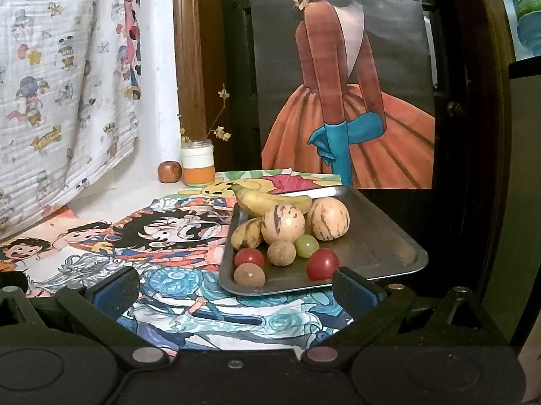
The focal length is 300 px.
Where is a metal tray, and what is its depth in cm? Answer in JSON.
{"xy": [377, 249], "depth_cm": 29.7}
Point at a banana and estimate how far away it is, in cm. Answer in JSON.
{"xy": [255, 202], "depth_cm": 37.5}
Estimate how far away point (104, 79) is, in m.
0.568
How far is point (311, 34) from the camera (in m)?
0.839
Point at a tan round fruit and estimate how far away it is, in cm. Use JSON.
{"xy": [284, 222], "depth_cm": 31.8}
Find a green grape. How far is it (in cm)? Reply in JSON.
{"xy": [306, 245], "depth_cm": 30.7}
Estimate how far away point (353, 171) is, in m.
0.921
